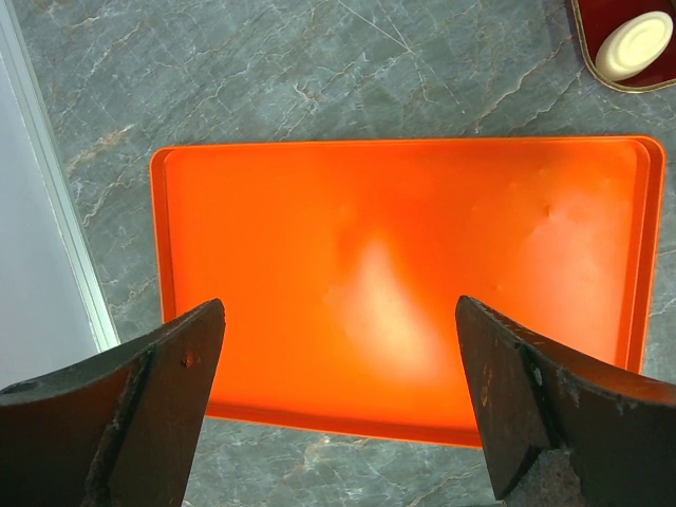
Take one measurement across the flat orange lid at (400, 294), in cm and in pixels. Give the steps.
True size ≈ 33.2 cm
Opposite edges: (161, 299), (651, 289)
Size in pixels = √((651 − 161)² + (299 − 289)²) = 490 px
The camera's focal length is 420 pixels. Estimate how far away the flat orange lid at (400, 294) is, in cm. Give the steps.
Distance = focal length × true size / size in pixels = 420 × 33.2 / 490 = 28.5 cm
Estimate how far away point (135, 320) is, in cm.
33.0
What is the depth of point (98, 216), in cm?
32.1
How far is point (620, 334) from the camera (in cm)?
25.7
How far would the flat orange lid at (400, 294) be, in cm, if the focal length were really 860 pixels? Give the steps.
Distance = focal length × true size / size in pixels = 860 × 33.2 / 490 = 58.3 cm
